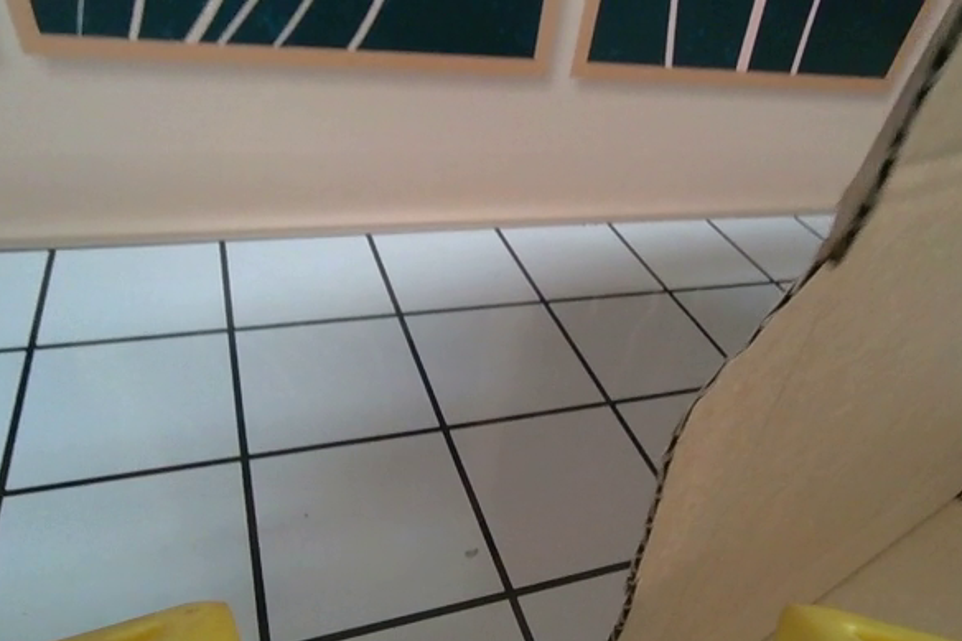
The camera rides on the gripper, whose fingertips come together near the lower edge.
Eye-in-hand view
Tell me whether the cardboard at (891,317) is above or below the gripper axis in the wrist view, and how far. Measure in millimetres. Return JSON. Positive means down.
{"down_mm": -30}
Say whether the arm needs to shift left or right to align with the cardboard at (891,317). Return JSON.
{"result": "right"}
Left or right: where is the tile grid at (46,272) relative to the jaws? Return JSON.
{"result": "left"}
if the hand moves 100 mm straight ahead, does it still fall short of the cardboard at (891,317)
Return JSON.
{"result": false}
